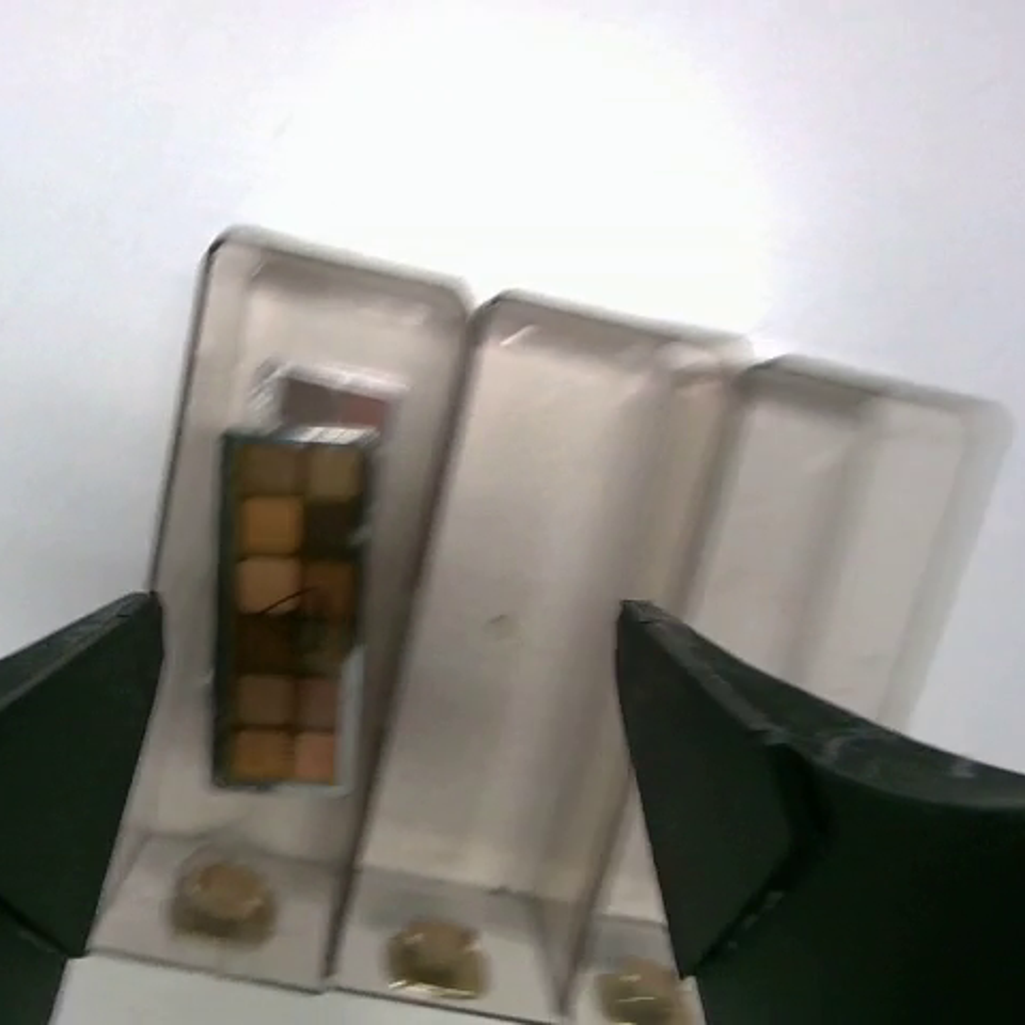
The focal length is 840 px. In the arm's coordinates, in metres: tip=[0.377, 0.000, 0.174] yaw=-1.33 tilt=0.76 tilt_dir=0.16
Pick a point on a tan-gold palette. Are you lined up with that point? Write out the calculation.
Tan-gold palette: at (295, 485)
Going straight down, the gripper lands at: (375, 516)
Error right in the image ≈ -0.027 m
Error up in the image ≈ 0.012 m
Image right, in the arm's axes = (cos(yaw), sin(yaw)) = (cos(-1.33), sin(-1.33)) = (0.238, -0.971)
Image up, in the arm's axes = (-sin(yaw), cos(yaw)) = (0.971, 0.238)
Move = error right × image right + error up × image up = -0.027 × (0.238, -0.971) + 0.012 × (0.971, 0.238) = (0.005, 0.029) m
Target = tip + move = (0.377, 0.000) + (0.005, 0.029) = (0.382, 0.029) m
Length of the move = √(0.005² + 0.029²) = 0.029 m
Lined up (within 0.02 m)? 0.029 ≥ 0.02, so no
